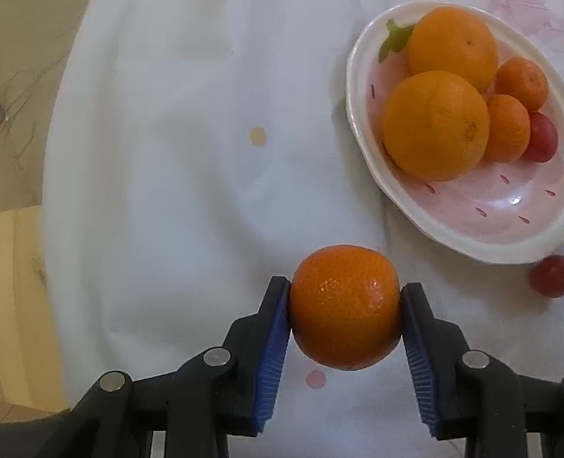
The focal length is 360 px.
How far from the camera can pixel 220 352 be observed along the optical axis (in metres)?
0.085

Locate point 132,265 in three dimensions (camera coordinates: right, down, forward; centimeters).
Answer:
(-7.2, 1.8, 16.1)

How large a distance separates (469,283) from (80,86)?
28.1cm

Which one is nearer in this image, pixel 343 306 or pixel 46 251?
pixel 343 306

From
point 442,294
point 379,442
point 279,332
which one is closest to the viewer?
point 279,332

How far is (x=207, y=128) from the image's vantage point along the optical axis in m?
0.167

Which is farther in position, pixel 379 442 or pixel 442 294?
pixel 442 294

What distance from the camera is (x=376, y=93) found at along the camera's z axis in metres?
0.202

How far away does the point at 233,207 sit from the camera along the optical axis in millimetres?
168

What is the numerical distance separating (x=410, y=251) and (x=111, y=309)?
0.530 ft

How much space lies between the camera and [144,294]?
0.161m

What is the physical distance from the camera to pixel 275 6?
190mm

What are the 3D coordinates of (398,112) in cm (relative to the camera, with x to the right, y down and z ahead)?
(5.8, -5.9, 16.8)

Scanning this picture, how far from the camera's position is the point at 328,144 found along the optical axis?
0.614 ft

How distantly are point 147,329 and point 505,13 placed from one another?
0.357 m

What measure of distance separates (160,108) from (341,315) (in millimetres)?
135

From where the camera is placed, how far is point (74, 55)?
0.682 ft
